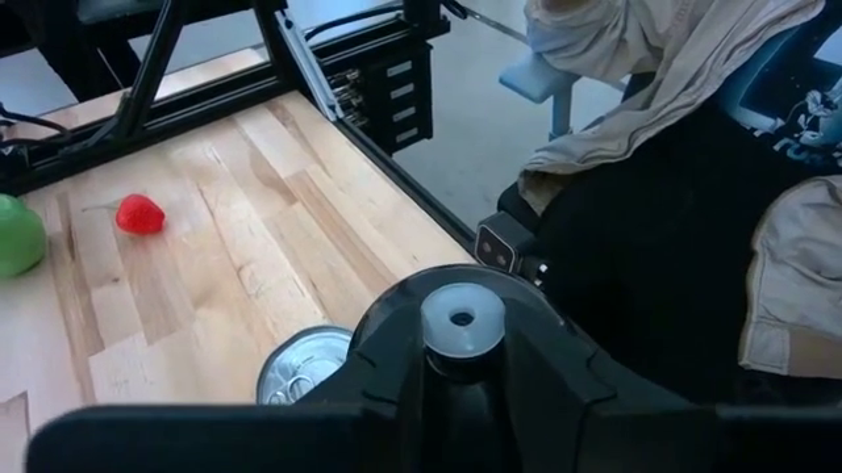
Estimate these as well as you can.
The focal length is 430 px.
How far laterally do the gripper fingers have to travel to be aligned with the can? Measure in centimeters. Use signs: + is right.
-9
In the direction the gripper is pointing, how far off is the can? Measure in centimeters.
16
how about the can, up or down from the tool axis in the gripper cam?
down
